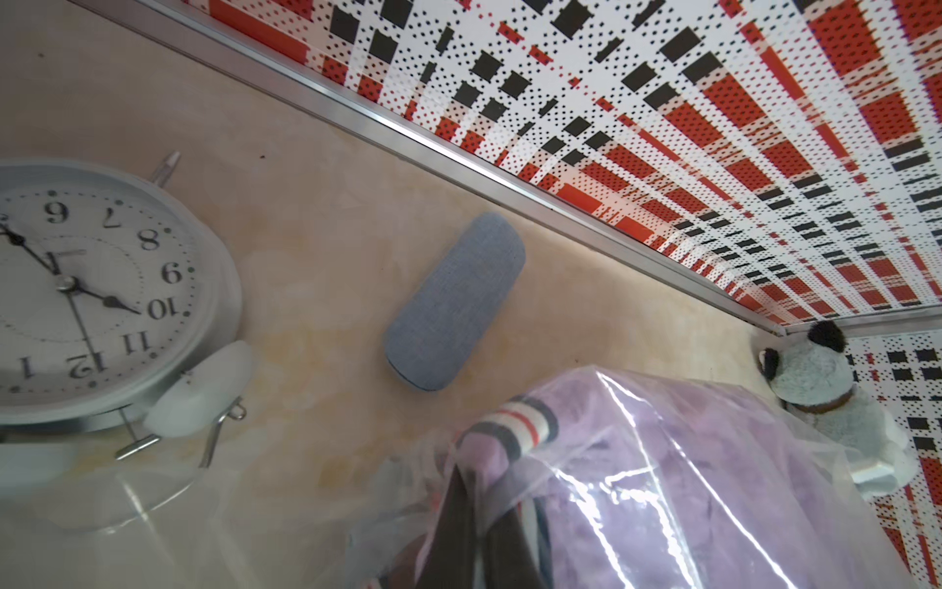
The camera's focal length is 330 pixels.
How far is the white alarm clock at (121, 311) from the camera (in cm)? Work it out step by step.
Physical size ≈ 10.9 cm
Edges: (121, 172), (121, 424)
Size in the image = 424 − 172 = 252 px
Distance = focal length × physical size / size in the image = 330 × 10.9 / 252 = 14.3 cm
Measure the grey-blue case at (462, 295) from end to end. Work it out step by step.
Physical size ≈ 15.6 cm
Edges: (402, 379), (512, 226)
Size in the image = √((512 − 402)² + (379 − 226)²) = 188 px
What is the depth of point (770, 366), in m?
0.56
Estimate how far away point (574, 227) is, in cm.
41.5
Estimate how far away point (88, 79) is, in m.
0.19
